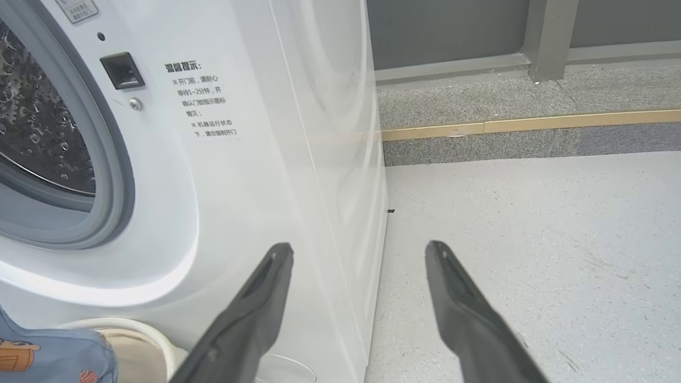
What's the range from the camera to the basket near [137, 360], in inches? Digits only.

17.1

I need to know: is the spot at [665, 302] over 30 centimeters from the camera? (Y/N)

Y

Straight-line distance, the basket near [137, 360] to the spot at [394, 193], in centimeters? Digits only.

62.1

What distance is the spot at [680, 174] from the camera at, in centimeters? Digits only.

72.5

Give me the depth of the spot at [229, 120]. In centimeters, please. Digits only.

21.8

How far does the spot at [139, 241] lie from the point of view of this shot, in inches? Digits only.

13.9

